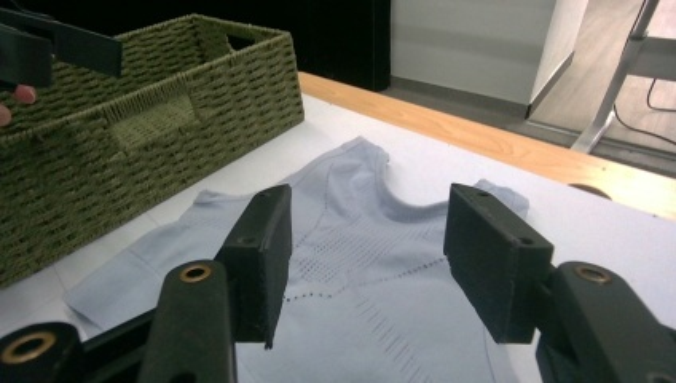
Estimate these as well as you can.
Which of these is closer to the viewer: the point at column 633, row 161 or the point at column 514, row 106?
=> the point at column 633, row 161
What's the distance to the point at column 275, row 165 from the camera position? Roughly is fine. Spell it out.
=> forty-two centimetres
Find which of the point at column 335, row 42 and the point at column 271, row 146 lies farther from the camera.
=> the point at column 335, row 42
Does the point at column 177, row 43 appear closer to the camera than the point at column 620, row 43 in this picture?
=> yes
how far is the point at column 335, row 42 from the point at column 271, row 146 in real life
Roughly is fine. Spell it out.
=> one hundred twenty-nine centimetres
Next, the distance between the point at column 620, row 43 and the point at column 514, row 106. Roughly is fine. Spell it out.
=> one hundred twenty-four centimetres
